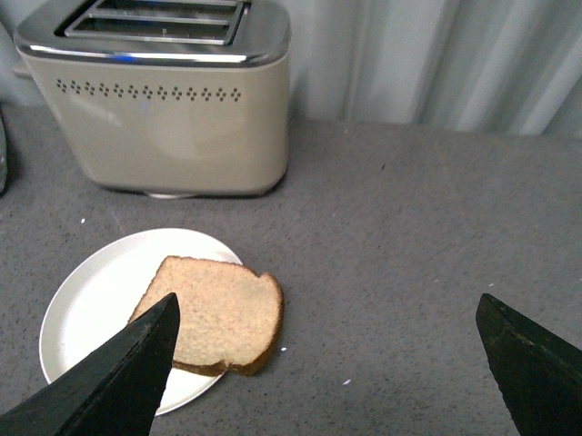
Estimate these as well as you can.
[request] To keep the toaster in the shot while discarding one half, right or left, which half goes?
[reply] right
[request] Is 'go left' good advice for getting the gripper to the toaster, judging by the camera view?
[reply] yes
